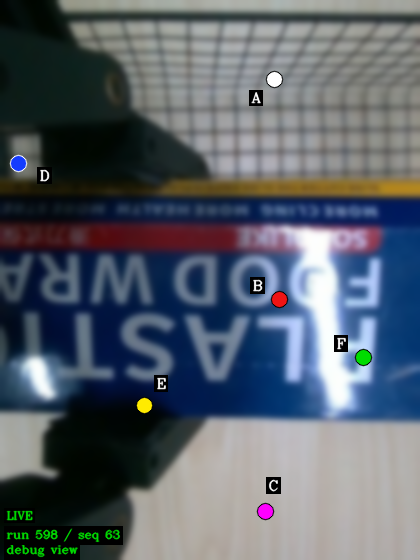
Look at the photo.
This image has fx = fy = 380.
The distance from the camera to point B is 8 centimeters.
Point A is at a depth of 21 centimeters.
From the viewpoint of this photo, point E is 8 centimeters away.
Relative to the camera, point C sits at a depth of 25 centimeters.
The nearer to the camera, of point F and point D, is point F.
